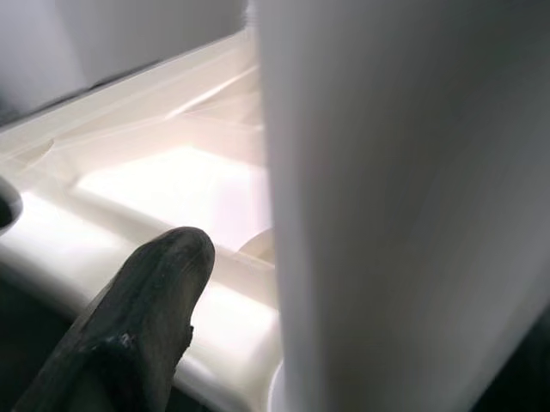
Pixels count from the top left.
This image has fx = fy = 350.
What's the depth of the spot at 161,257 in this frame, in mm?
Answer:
roughly 73 millimetres
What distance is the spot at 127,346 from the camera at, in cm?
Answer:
roughly 5.8 centimetres
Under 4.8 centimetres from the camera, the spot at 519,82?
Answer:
no
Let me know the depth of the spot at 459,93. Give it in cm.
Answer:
roughly 11.1 centimetres
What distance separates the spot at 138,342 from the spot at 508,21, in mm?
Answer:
roughly 131 millimetres
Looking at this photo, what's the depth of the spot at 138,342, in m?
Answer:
roughly 0.061 metres
